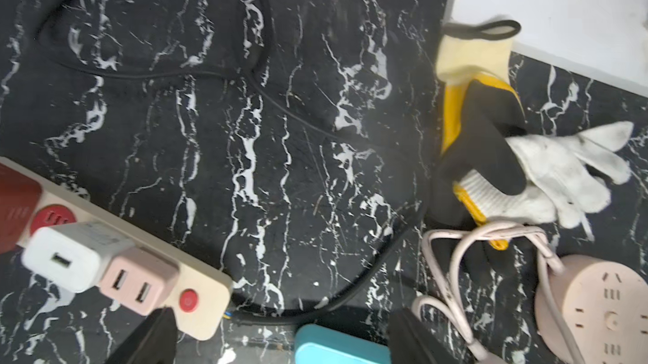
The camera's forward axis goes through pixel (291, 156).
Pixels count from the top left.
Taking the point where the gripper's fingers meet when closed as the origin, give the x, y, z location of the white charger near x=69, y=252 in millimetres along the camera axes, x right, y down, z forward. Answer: (-137, 9, 98)
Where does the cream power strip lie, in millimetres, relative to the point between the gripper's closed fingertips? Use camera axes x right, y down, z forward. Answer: (-70, 63, 156)
